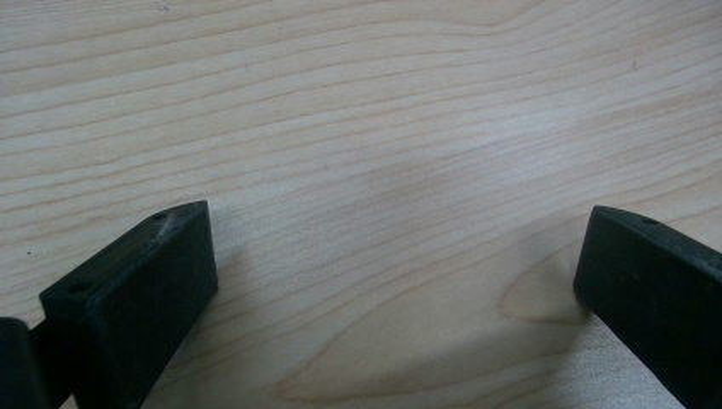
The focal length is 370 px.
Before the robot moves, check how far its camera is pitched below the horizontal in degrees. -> 66 deg
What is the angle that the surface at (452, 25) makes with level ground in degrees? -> 0 deg
